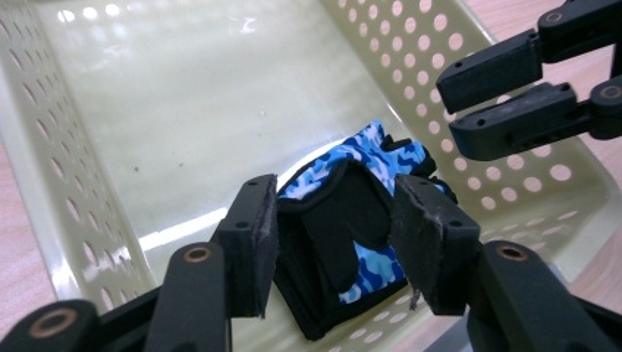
I want to know how far the point at column 367, row 320 is from the camera.
[A] 271 mm
[B] 452 mm
[C] 162 mm
Answer: C
Compute the depth of the point at column 520, row 77 in camera coordinates.
[A] 136 mm
[B] 79 mm
Answer: A
Say the depth of the point at column 72, row 283.
[A] 52 mm
[B] 112 mm
[C] 76 mm
[D] 166 mm
Answer: C
The point at column 332, row 231 is how far from the camera?
[A] 72 mm
[B] 154 mm
Answer: B
